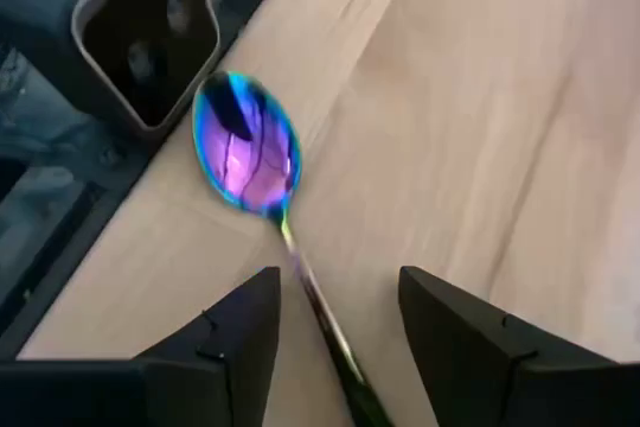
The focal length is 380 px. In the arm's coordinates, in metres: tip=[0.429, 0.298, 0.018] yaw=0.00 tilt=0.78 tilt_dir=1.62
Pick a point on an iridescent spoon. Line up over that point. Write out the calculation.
Iridescent spoon: at (247, 150)
Where the gripper would land: (336, 287)
Error right in the image ≈ -0.029 m
Error up in the image ≈ 0.044 m
Image right, in the arm's axes = (cos(yaw), sin(yaw)) = (cos(0.00), sin(0.00)) = (1.000, 0.000)
Image up, in the arm's axes = (-sin(yaw), cos(yaw)) = (0.000, 1.000)
Move = error right · image right + error up · image up = -0.029 · (1.000, 0.000) + 0.044 · (0.000, 1.000) = (-0.029, 0.044) m
New position = tip + move = (0.429, 0.298) + (-0.029, 0.044) = (0.400, 0.342) m
Length of the move = √((-0.029)² + 0.044²) = 0.053 m
Lined up to begin with (within 0.02 m)? 0.053 ≥ 0.02, so no
